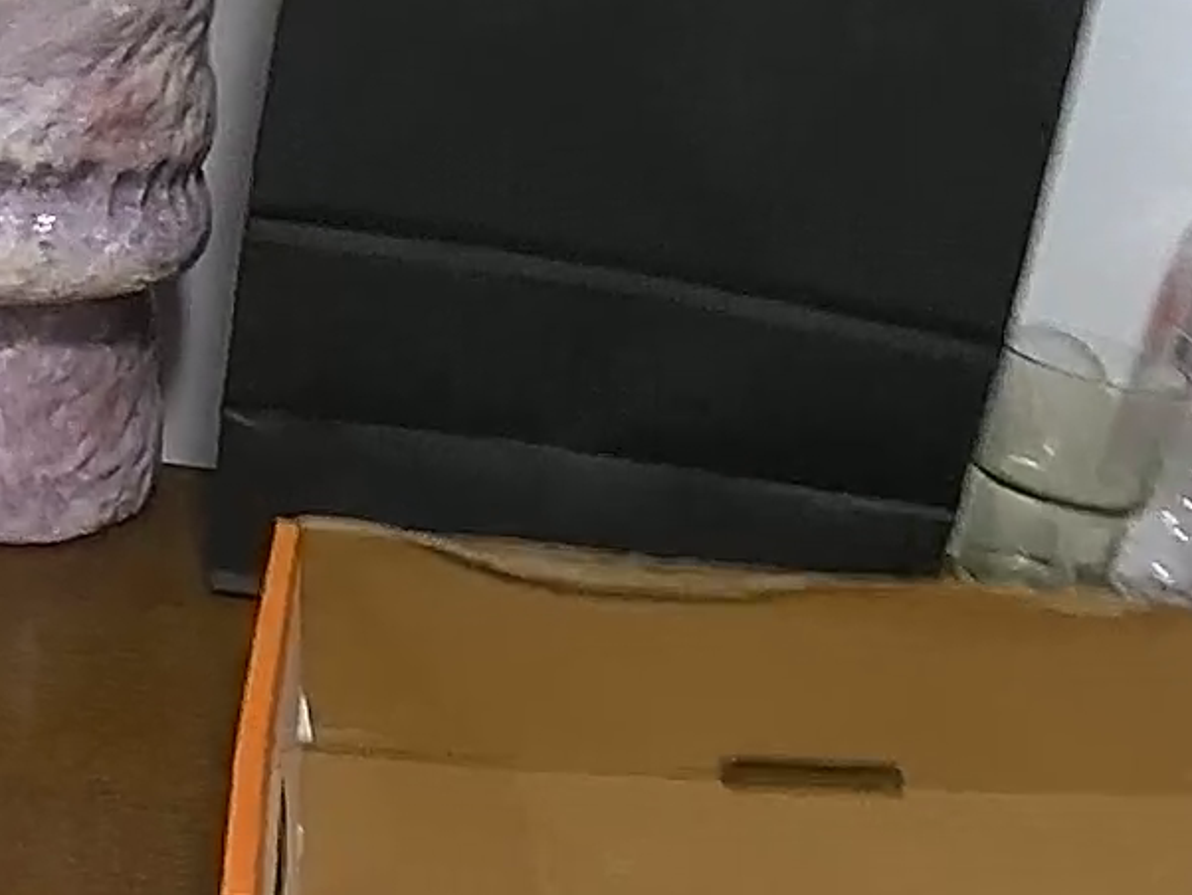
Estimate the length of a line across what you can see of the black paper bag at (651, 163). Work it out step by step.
Real size ~ 24.7 cm
Edges: (268, 84), (1028, 241)
Size in pixels = sqrt((1028 - 268)**2 + (241 - 84)**2) = 776 px
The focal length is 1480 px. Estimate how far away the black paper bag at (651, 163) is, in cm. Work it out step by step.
Depth = focal length * real size / size in pixels = 1480 * 24.7 / 776 = 47.1 cm
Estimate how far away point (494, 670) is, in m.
0.409
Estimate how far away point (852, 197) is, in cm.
46.2
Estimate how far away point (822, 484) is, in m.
0.502
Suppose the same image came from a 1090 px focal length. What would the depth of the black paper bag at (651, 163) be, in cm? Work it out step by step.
Depth = focal length * real size / size in pixels = 1090 * 24.7 / 776 = 34.7 cm
